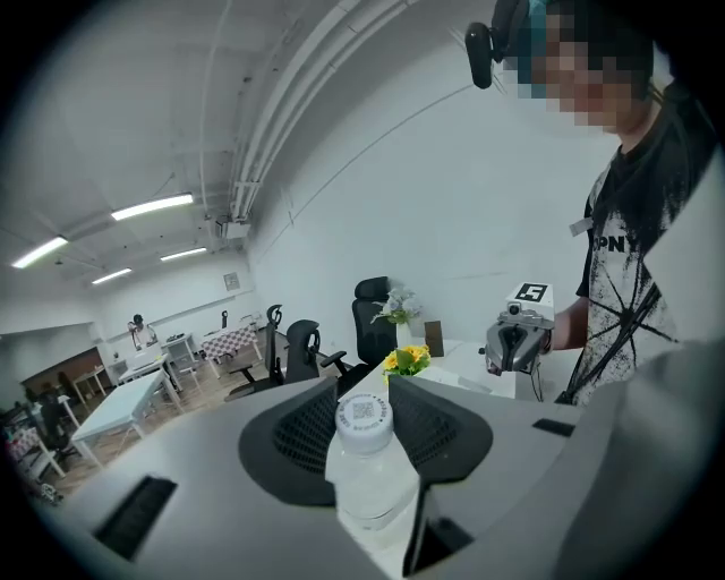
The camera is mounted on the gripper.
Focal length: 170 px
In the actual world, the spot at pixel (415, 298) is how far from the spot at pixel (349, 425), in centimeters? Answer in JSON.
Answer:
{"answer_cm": 62.6}
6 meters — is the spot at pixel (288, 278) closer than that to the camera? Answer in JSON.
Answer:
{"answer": true}
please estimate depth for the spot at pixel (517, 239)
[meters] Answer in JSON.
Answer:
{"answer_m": 0.692}
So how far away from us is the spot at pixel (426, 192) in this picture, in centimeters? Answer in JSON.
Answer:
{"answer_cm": 95.8}
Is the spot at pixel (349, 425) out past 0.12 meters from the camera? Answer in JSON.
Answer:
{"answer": false}
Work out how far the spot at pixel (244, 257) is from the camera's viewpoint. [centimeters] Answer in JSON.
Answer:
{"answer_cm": 506.0}
